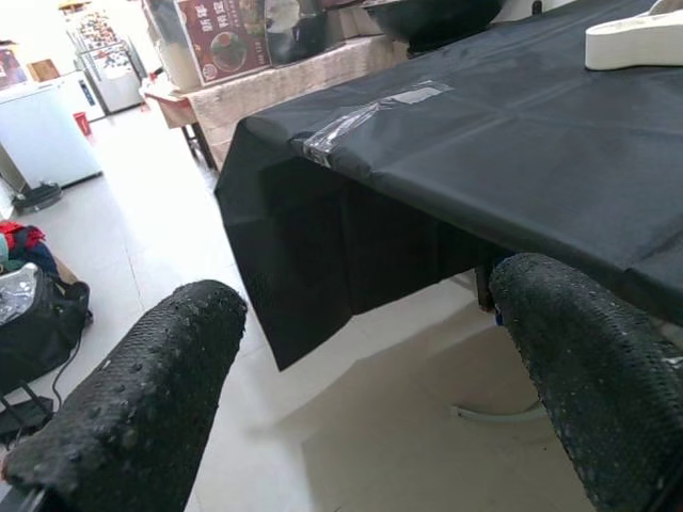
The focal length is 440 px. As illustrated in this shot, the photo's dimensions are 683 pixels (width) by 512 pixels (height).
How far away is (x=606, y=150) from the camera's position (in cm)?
27.1

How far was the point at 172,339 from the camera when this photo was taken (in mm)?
72

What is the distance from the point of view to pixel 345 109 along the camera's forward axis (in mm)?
494

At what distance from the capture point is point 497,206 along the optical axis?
0.816ft

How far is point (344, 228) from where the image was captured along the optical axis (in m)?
0.770

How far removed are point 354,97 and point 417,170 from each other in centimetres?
26.4

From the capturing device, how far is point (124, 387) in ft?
0.201

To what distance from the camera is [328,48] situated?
115.8 cm

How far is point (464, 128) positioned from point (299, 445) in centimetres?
75.5

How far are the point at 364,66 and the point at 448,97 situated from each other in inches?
32.09

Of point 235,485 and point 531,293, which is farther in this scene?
point 235,485

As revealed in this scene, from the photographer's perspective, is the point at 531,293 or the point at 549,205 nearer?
the point at 531,293

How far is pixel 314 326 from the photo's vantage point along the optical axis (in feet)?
2.813

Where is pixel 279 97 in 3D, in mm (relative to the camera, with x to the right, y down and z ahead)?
(-161, -392, 1090)

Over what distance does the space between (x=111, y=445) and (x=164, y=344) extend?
1.7 centimetres

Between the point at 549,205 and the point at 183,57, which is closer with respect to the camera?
the point at 549,205

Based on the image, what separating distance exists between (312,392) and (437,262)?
41.2 centimetres

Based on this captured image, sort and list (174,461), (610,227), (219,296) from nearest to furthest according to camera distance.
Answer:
(174,461) < (219,296) < (610,227)

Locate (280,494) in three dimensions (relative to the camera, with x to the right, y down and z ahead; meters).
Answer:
(-0.120, 0.455, 0.822)

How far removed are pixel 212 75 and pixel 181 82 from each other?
0.079 m

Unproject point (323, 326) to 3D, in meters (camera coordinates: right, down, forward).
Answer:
(-0.040, 0.145, 0.871)

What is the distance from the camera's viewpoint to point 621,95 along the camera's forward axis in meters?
0.345

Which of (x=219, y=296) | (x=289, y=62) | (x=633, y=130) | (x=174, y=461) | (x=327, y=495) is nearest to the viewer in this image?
(x=174, y=461)
